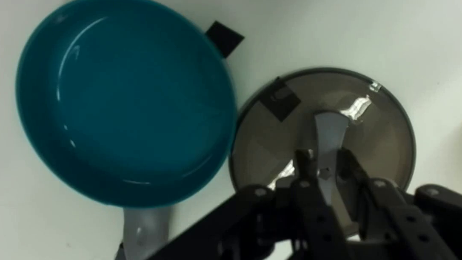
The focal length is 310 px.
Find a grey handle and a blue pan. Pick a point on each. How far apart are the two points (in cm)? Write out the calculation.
Grey handle: at (146, 224), depth: about 20.1 cm
Blue pan: at (127, 107), depth: about 18.4 cm
Offset across the image: about 7.4 cm
Depth offset = 20.1 - 18.4 = 1.7 cm
Distance = sqrt(offset across the image^2 + depth offset^2) = sqrt(7.4^2 + 1.7^2) = 7.6 cm
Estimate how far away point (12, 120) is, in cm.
19.1
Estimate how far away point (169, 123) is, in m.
0.19
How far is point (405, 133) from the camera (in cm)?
18.7
